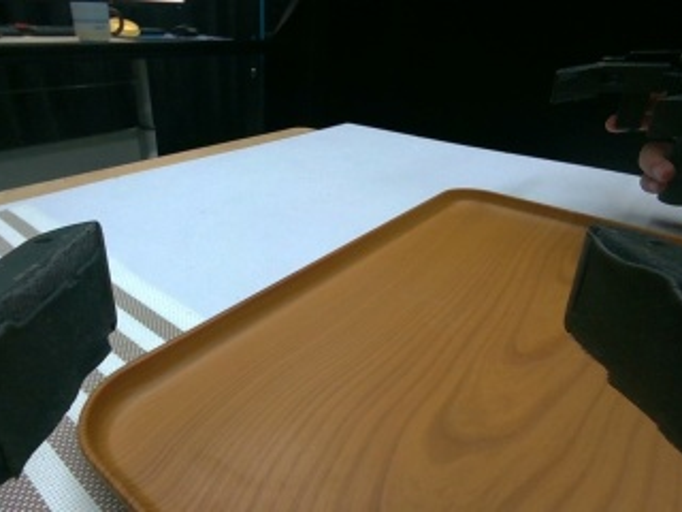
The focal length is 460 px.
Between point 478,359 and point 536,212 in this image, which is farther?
point 536,212

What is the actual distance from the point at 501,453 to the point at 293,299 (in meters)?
0.132

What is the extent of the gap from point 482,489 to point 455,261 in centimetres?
17.9

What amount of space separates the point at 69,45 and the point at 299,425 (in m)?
1.171

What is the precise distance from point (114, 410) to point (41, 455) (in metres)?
0.029

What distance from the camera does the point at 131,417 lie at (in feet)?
0.586

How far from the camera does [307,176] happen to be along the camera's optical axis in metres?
0.491

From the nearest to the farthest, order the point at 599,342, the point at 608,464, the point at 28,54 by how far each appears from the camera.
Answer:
1. the point at 599,342
2. the point at 608,464
3. the point at 28,54

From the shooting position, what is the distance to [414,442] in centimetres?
18.3

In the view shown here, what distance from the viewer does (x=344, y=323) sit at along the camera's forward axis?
0.819 feet

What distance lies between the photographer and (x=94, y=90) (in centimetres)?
157.7

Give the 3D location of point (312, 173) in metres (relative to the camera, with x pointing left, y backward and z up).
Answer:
(0.032, -0.496, 0.088)

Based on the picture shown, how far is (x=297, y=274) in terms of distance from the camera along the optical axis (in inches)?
10.68

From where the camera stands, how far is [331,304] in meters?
0.266

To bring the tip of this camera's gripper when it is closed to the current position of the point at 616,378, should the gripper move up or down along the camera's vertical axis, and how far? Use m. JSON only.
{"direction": "down", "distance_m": 0.025}

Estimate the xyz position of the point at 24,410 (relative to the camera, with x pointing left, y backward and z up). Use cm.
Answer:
(4.4, -6.1, -2.2)

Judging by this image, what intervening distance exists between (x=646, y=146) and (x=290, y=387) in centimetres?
36.6

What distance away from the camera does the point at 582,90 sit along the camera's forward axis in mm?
378

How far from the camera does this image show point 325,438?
18.0 cm

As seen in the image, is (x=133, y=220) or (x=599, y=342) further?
(x=133, y=220)

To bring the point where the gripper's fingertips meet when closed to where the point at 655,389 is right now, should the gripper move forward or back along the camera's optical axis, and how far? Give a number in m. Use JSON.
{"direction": "back", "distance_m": 0.036}

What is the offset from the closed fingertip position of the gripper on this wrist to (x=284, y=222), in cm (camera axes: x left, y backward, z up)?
(4.3, -26.8, 2.2)

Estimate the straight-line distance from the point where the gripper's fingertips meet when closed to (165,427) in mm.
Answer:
119

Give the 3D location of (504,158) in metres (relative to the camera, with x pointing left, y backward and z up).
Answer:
(-0.202, -0.592, 0.121)

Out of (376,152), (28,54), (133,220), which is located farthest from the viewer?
(28,54)

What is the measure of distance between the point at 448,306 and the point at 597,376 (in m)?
0.080

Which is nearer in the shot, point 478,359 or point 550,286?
point 478,359
